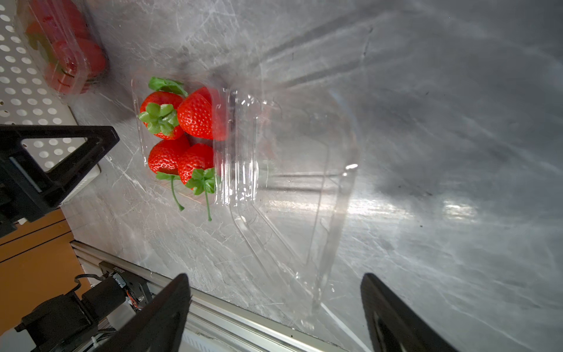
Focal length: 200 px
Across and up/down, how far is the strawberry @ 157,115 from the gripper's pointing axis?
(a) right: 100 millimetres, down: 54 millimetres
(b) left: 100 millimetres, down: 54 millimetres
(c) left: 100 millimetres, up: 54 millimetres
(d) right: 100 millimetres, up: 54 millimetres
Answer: c
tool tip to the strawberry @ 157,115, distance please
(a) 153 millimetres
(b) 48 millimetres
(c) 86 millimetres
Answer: a
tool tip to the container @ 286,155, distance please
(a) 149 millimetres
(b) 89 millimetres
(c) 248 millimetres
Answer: b
